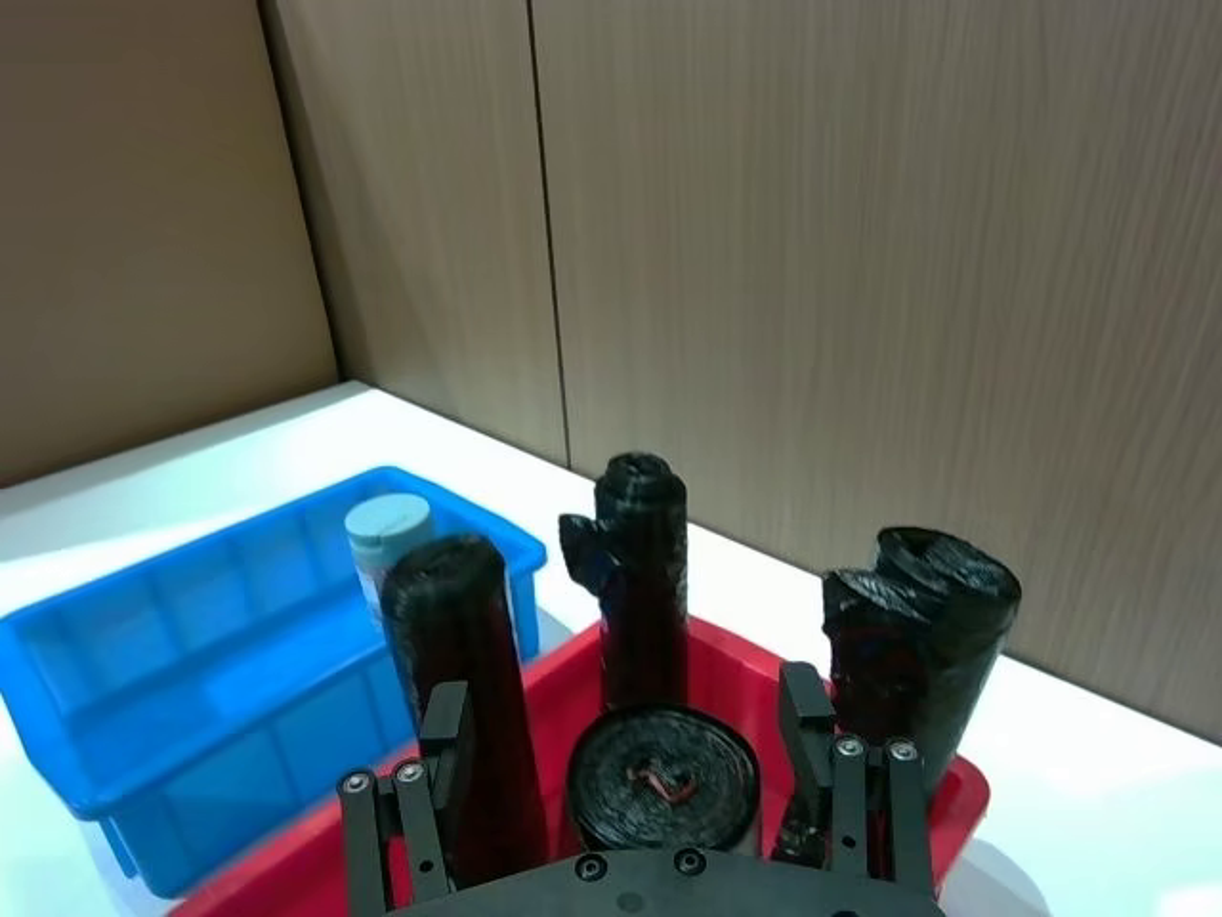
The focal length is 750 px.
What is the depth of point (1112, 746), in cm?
37.3
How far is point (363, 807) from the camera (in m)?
0.129
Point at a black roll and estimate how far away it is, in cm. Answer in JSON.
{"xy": [625, 553], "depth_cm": 30.4}
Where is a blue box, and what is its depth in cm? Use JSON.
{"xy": [197, 692], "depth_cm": 43.0}
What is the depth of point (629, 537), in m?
0.302
